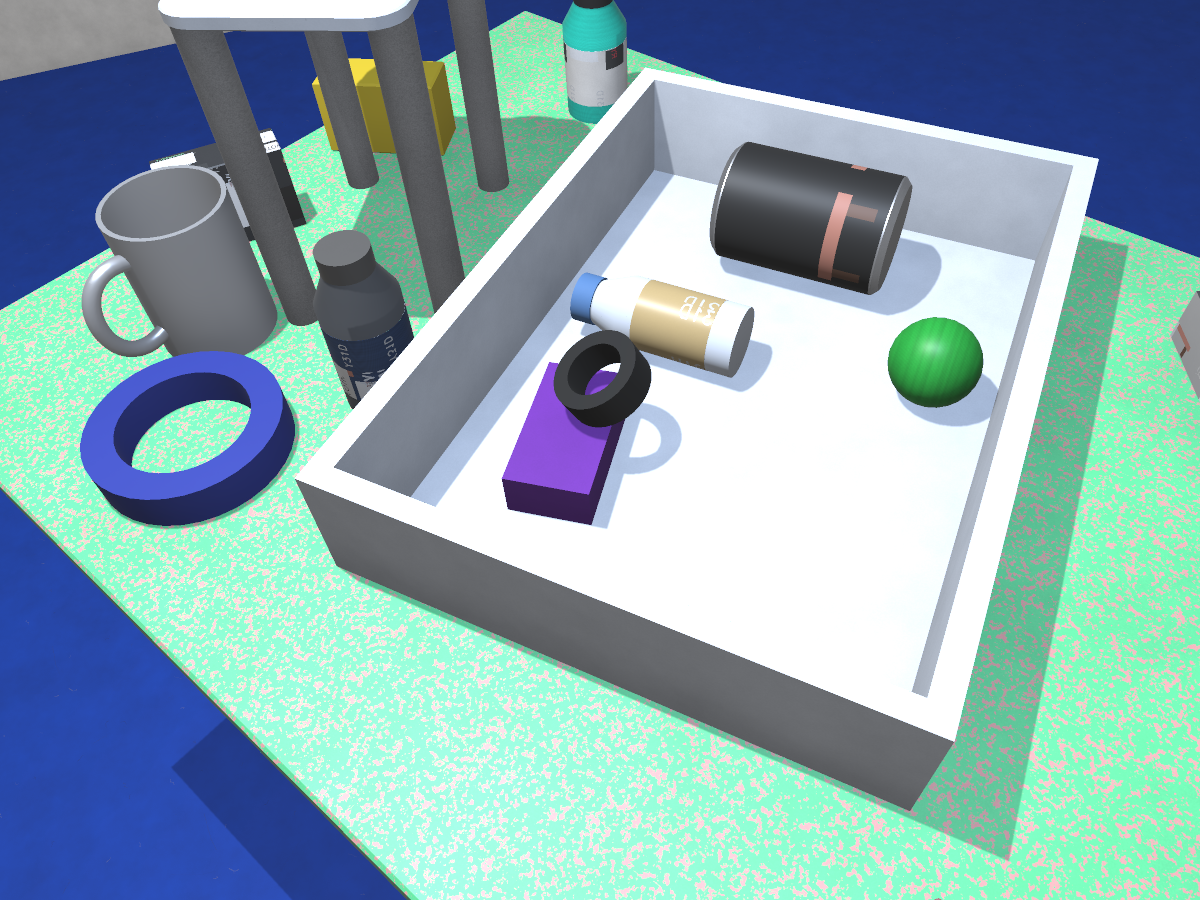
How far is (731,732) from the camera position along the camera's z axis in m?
0.418

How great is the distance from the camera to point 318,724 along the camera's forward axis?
0.431 metres

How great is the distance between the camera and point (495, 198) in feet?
2.258

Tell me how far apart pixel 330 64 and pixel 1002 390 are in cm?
47.7

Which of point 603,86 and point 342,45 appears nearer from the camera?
point 342,45

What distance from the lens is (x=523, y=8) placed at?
2502mm

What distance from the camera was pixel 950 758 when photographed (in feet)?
1.342

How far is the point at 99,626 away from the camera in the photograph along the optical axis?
1.335 metres

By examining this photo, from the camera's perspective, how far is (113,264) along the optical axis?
0.523 meters

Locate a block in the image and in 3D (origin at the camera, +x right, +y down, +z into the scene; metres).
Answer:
(560, 457), at (-0.021, 0.004, 0.488)

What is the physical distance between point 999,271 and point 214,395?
505 mm

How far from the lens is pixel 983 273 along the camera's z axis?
60.8 centimetres

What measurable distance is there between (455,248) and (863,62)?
2015 mm

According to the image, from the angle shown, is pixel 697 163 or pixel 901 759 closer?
pixel 901 759

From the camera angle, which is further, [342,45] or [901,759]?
[342,45]

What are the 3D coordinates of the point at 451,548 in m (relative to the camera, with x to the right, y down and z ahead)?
(-0.065, 0.043, 0.409)

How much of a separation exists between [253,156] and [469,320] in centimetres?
15.2

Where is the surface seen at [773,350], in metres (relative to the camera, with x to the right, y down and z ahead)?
(0.107, -0.061, 0.571)
